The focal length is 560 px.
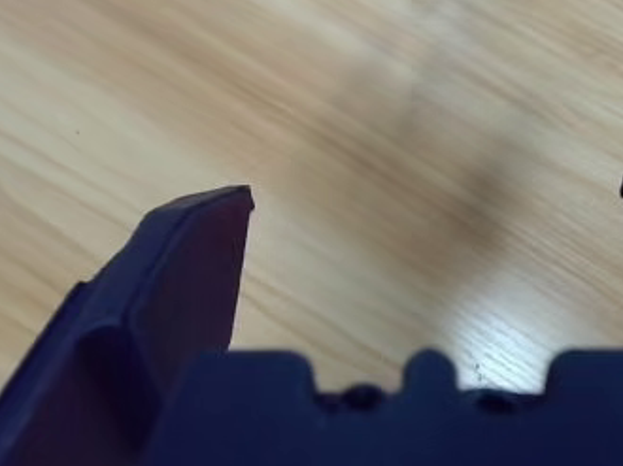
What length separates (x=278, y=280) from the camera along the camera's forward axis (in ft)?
0.912

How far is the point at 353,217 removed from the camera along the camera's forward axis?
27.2cm

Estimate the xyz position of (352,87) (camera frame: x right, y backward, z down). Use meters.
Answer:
(0.020, -0.276, -0.072)

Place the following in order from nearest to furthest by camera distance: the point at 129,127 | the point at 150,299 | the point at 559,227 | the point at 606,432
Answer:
1. the point at 606,432
2. the point at 150,299
3. the point at 559,227
4. the point at 129,127

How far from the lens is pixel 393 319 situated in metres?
0.265

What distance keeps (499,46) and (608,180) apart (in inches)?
3.34

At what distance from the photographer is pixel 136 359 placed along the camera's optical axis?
3.18 inches

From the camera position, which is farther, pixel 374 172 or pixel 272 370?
pixel 374 172

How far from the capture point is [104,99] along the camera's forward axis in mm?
302

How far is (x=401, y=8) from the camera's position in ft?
0.896

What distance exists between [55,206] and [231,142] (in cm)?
9.1

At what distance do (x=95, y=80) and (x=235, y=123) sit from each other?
0.074m

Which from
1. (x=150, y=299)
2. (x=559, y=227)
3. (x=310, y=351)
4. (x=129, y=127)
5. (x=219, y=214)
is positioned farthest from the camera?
(x=129, y=127)

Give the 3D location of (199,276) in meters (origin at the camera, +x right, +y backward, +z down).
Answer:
(-0.019, -0.101, 0.007)

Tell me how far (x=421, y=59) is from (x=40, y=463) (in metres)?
0.244

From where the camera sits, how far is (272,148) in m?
0.283

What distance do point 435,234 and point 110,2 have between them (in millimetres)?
201

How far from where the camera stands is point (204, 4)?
0.967 ft

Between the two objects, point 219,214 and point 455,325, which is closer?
point 219,214

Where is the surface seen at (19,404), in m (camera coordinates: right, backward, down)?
(-0.031, -0.069, 0.019)

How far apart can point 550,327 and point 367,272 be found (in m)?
0.091

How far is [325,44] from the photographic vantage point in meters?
0.280

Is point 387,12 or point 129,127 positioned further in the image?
point 129,127
